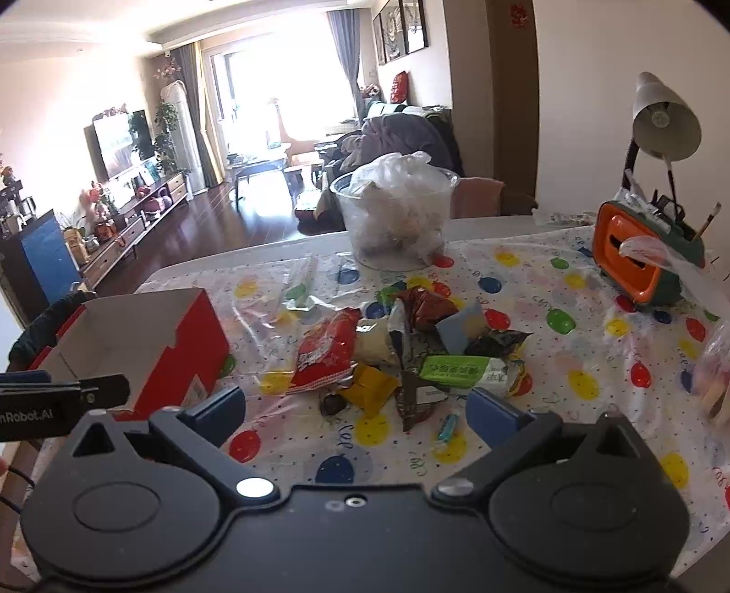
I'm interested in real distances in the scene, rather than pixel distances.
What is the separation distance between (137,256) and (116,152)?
1262 millimetres

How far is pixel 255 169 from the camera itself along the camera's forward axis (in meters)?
3.25

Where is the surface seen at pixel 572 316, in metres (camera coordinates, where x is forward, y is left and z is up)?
(0.450, -0.316, -0.028)

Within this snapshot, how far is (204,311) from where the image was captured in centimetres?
41.1

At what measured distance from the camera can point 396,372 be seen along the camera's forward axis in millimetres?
411

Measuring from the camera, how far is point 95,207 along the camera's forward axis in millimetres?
2366

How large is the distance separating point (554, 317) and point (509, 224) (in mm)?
339

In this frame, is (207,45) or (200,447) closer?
(200,447)

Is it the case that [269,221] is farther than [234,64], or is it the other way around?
[234,64]

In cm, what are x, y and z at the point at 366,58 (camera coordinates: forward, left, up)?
(379.2, -4.0, 320.4)

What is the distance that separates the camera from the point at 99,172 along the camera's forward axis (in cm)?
245.4

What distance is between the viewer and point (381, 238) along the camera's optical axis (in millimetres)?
610

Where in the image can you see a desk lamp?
(661, 122)

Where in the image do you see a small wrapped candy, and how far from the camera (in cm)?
(446,426), 32.5 cm

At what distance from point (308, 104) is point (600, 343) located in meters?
4.70

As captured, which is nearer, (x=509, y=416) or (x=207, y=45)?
(x=509, y=416)

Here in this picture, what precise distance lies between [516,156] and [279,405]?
92.34 inches

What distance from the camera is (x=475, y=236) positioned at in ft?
2.26

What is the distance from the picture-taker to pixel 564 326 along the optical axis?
0.43m
